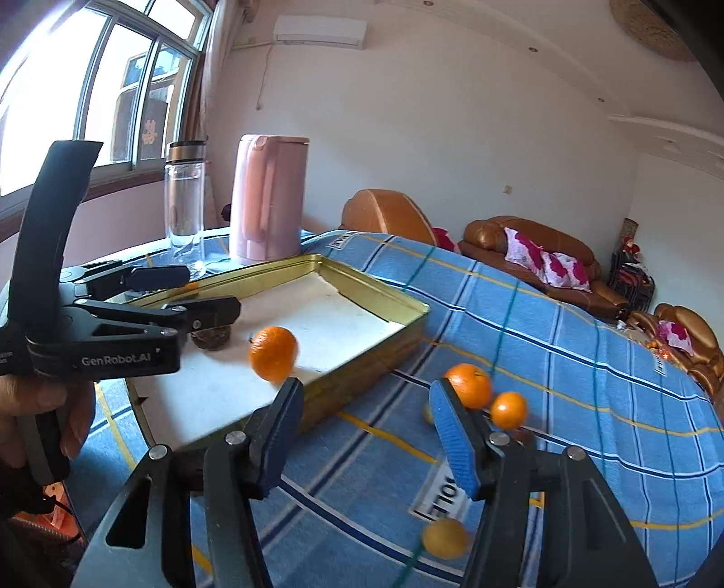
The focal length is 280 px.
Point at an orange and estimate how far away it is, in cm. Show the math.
Location: (272, 350)
Opposite edges: (266, 379), (279, 326)
Apparent size = √((279 − 266)² + (379 − 326)²) = 55 px
True size ≈ 4.4 cm
Depth = focal length × true size ÷ apparent size = 280 × 4.4 ÷ 55 = 22.4 cm
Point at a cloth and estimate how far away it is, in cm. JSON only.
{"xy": [338, 513], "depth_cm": 13.7}
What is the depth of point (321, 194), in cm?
233.2
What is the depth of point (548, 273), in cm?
205.9
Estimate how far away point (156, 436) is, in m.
0.14
